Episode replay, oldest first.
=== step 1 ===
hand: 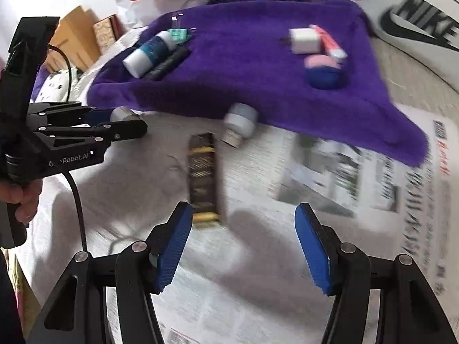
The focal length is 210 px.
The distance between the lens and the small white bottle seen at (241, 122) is 16 cm.
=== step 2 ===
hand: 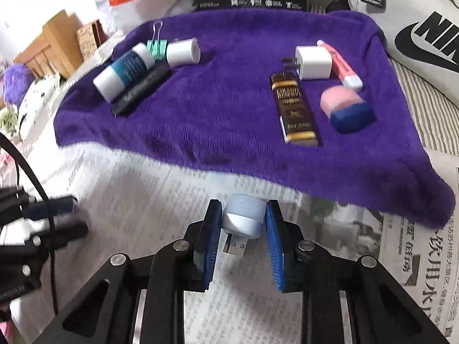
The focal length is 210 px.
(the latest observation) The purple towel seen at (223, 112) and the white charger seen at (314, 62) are 9 cm apart.
